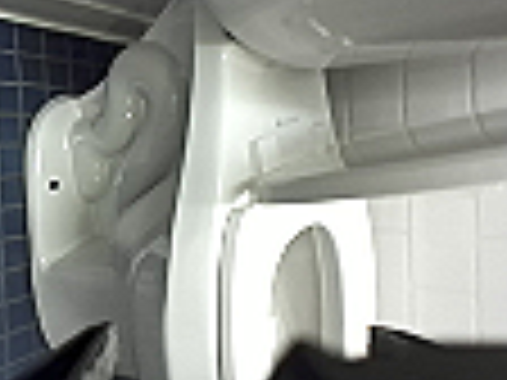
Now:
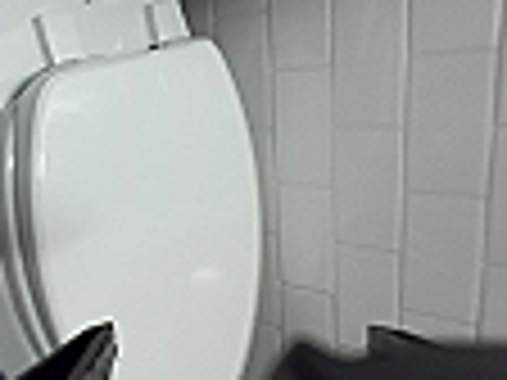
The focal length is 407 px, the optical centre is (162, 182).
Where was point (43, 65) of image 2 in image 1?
[253, 178]
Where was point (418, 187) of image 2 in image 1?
out of view
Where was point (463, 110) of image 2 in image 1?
out of view
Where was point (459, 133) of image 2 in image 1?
out of view
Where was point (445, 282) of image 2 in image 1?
out of view
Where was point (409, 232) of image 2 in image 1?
out of view
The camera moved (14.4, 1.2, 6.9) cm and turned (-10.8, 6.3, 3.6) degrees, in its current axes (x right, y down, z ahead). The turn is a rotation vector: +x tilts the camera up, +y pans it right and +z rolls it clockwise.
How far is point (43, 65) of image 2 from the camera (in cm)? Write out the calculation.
Same point in image 1: (253, 178)
Lens distortion: small
Without the rotation = (253, 178) rotated by (10.8, -6.3, -3.6) degrees = (205, 97)
Parallax in x = 205 - 43 = 162 px
Pixels from centre = 205 - 162 = 43 px
Depth = (focal length * move right - pixels from centre * move ahead) / parallax = (407 * 14.4 - 43 * 6.9) / 162 = (5860.8 - 296.7) / 162 = 5564.1 / 162 = 34.3 cm
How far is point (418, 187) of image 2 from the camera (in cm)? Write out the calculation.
Same point in image 1: out of view, so can't triangulate
Depth ≈ 47.7 cm
